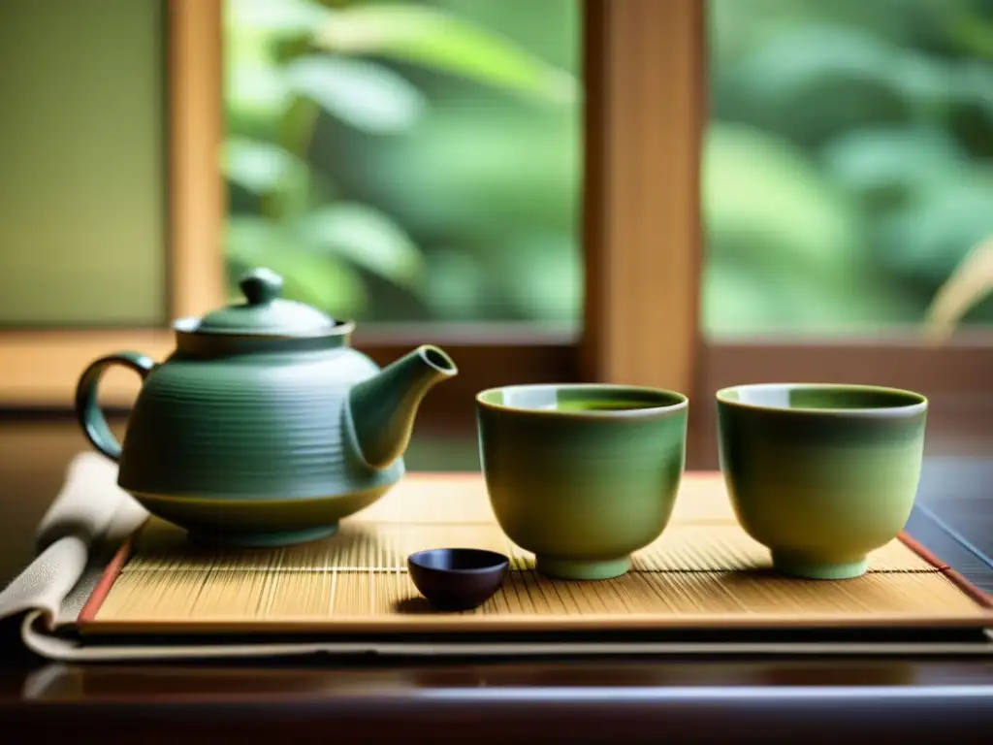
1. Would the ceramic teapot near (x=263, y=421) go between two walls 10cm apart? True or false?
False.
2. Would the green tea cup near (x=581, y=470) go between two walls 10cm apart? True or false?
True.
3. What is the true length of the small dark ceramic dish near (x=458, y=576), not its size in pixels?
3.7cm.
